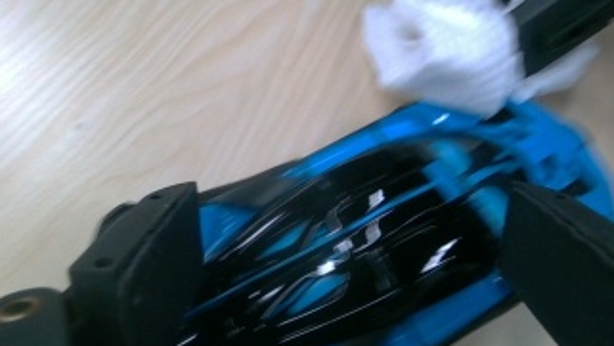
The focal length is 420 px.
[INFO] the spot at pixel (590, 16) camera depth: 5 inches
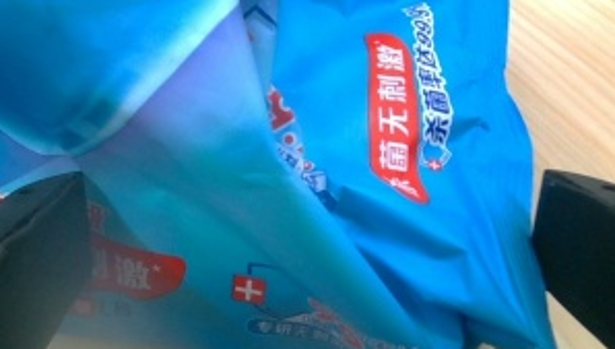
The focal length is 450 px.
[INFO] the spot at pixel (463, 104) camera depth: 4 inches
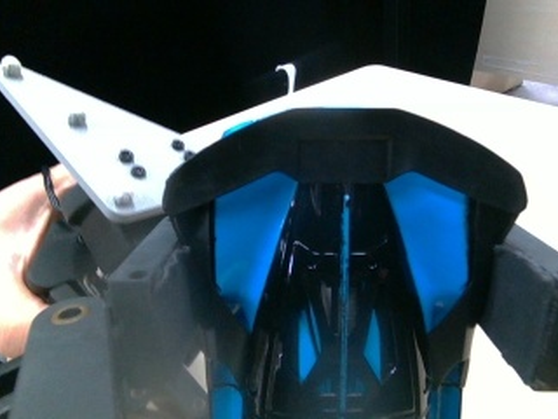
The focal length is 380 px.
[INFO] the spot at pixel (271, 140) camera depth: 3 inches
